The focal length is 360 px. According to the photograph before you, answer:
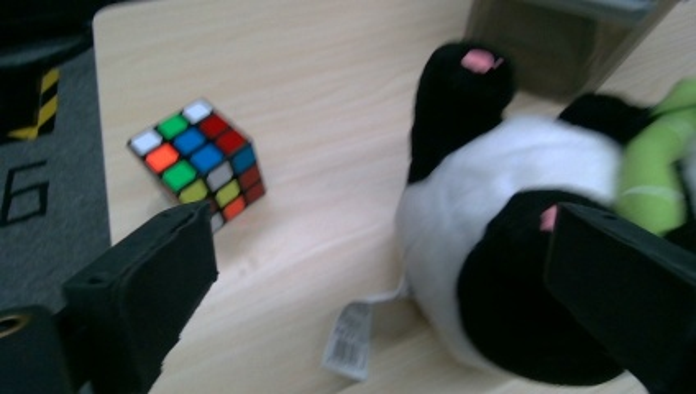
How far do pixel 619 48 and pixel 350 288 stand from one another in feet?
0.895

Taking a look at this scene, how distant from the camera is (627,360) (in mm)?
66

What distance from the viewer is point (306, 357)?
0.676 feet

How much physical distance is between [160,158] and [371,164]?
0.496 ft

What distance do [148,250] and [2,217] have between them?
1265 millimetres

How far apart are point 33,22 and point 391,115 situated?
1.633 m

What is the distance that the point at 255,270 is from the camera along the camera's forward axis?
234 millimetres

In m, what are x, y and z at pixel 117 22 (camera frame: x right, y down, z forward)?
(-0.255, -0.194, 0.390)

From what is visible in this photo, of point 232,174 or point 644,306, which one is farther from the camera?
point 232,174

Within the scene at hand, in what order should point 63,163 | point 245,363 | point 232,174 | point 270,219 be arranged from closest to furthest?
point 245,363
point 232,174
point 270,219
point 63,163

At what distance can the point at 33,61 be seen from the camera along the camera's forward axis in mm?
1304

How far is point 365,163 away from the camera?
0.944 feet

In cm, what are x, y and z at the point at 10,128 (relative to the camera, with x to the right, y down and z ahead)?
(-108.0, -22.0, 113.3)

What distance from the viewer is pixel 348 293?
228 mm

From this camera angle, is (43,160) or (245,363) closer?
(245,363)

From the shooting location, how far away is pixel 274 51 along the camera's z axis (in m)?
0.368

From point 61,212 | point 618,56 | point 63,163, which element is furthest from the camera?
point 63,163

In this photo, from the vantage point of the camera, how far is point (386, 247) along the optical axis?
9.74 inches

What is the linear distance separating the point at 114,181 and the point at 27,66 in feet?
4.886

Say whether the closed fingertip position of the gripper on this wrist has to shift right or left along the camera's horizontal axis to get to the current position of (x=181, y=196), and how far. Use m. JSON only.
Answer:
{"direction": "left", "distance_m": 0.105}

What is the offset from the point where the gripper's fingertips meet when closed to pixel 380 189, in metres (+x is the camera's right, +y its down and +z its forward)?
(0.015, -0.013, 0.160)

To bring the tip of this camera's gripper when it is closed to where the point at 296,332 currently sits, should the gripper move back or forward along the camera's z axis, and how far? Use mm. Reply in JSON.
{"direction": "forward", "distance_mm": 100}

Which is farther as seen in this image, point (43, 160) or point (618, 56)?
point (43, 160)

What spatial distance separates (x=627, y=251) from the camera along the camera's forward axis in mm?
66

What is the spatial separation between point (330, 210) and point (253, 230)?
0.057 m

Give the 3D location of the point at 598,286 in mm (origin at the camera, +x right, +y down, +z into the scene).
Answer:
(52, 18, 73)

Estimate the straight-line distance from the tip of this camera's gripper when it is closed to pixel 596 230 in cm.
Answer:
5.8
